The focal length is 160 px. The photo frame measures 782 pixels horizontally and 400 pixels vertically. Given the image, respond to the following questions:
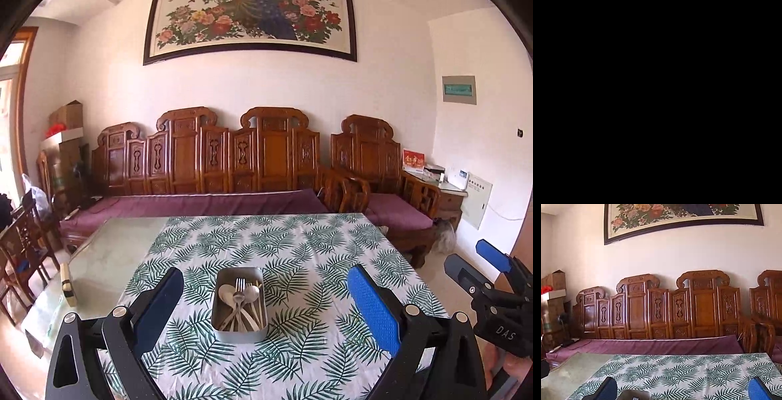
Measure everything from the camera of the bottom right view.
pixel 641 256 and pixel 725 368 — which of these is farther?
pixel 641 256

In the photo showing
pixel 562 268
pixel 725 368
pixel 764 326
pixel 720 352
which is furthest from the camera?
pixel 562 268

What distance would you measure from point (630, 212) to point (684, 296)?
1.191 metres

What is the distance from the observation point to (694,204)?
1.477m

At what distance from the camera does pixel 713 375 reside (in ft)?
2.070

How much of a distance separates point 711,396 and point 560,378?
0.823m

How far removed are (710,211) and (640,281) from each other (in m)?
1.053

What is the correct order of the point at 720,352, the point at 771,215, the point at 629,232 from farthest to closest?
the point at 629,232
the point at 771,215
the point at 720,352

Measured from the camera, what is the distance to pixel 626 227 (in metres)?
1.730

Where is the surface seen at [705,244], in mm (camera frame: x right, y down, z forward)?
(415, -584, 1511)

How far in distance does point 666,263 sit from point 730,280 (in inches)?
26.39

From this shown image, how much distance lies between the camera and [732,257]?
1.442 meters

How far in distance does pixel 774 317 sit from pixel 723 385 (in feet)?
3.590

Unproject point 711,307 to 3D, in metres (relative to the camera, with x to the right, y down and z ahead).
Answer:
(0.465, 0.044, 1.464)

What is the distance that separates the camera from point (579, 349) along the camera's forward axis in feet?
5.003

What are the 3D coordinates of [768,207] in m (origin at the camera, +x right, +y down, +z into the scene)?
(1.059, -1.094, 1.246)

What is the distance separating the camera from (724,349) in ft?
3.676

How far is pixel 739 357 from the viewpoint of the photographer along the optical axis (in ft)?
2.484

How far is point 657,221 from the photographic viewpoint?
5.299 feet

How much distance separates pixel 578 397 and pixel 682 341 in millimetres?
1005

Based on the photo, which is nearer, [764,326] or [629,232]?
[764,326]

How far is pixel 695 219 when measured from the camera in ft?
4.905

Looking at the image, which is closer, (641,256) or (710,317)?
(710,317)
